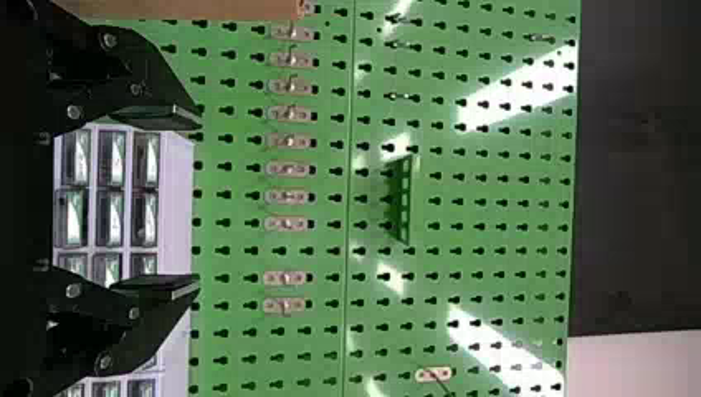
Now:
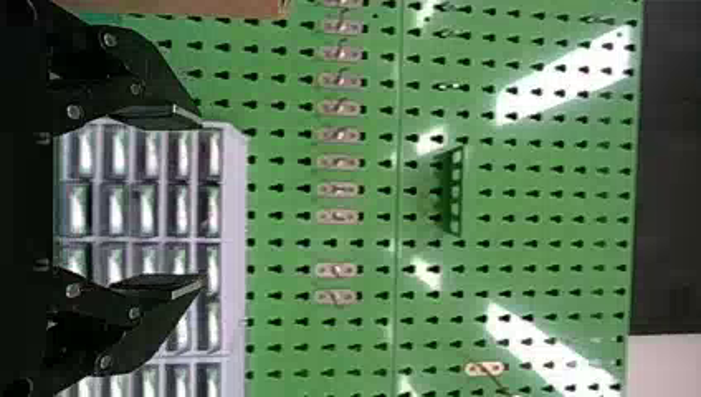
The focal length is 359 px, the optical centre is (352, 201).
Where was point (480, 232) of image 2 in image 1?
[429, 239]
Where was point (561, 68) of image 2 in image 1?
[506, 83]
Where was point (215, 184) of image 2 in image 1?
[153, 191]
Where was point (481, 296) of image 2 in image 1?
[431, 303]
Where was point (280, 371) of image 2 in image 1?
[226, 384]
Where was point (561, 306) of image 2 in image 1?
[506, 311]
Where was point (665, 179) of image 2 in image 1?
[601, 189]
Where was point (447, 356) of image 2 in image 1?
[397, 363]
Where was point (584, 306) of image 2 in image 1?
[527, 311]
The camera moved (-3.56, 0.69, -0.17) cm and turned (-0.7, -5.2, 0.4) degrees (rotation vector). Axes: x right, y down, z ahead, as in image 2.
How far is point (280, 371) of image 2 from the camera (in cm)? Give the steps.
In image 1: (226, 384)
Lens distortion: small
Without the rotation = (226, 384) rotated by (0.7, 5.2, -0.4) degrees = (263, 374)
Shift in x = 263 - 280 = -17 px
Pixels from centre = 263 - 352 = -89 px
Depth = (focal length * move right - pixels from centre * move ahead) / shift = (359 * (-3.56) - (-89) * (-0.17)) / (-17) = (-1278.04 - 15.13) / (-17) = -1293.17 / (-17) = 76.1 cm
